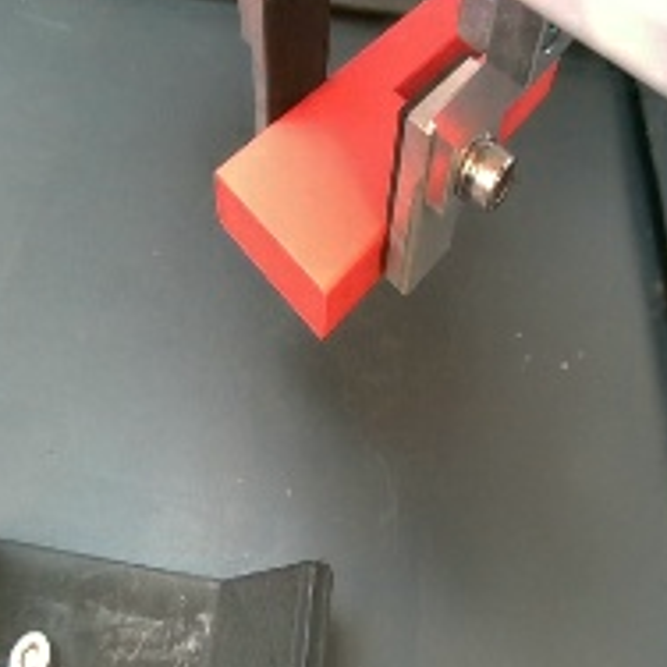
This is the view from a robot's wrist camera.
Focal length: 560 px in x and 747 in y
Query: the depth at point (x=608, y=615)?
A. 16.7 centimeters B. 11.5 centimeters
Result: A. 16.7 centimeters
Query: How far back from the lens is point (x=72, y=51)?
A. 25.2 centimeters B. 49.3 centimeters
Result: A. 25.2 centimeters
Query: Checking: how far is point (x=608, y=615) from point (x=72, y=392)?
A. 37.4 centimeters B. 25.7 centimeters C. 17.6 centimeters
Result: C. 17.6 centimeters
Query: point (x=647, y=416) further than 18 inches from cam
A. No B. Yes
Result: A. No
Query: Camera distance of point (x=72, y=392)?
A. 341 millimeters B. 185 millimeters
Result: B. 185 millimeters
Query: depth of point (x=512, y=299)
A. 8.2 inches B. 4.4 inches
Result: A. 8.2 inches
